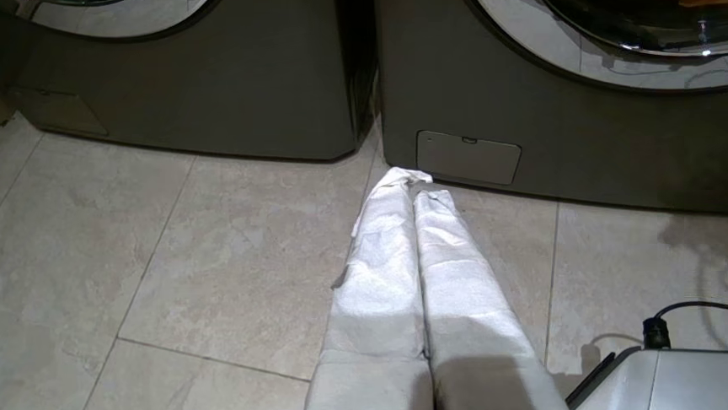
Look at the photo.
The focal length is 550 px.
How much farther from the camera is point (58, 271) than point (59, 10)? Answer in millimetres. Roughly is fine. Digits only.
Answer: 252
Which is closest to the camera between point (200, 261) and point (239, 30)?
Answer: point (239, 30)
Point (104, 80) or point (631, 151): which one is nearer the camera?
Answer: point (631, 151)
